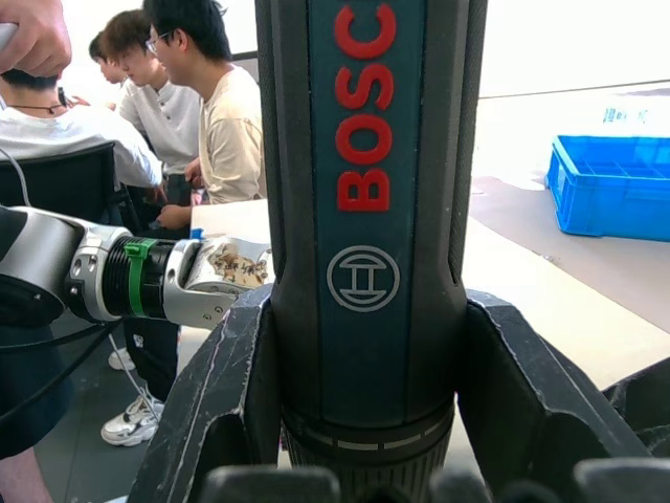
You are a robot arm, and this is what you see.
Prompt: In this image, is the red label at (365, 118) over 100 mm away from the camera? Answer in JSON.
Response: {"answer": false}

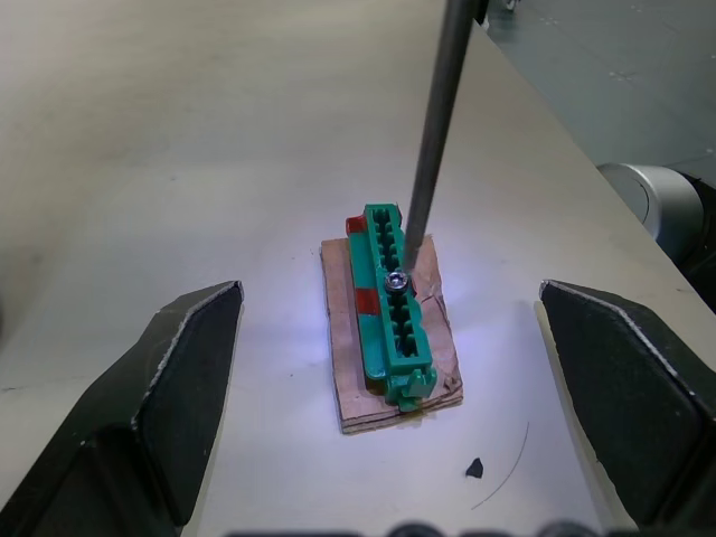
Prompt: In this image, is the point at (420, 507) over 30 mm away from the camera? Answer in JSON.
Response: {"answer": true}

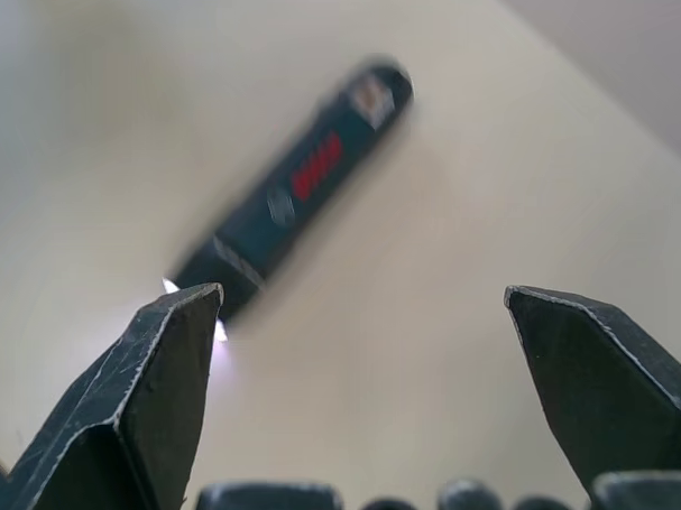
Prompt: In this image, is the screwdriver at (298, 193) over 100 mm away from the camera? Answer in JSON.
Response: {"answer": true}

